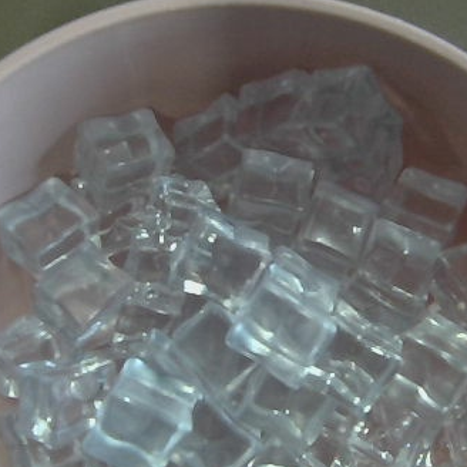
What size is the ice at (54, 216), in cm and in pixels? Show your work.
True size ≈ 2.9 cm
Opposite edges: (4, 250), (82, 198)
Size in pixels = √((82 − 4)² + (250 − 198)²) = 94 px
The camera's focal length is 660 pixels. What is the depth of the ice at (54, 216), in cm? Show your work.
Depth = focal length × true size / size in pixels = 660 × 2.9 / 94 = 20.4 cm
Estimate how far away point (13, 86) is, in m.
0.155
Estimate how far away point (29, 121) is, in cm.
17.7
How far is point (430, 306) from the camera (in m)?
0.198
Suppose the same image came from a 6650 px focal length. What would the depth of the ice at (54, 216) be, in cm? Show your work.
Depth = focal length × true size / size in pixels = 6650 × 2.9 / 94 = 205.2 cm
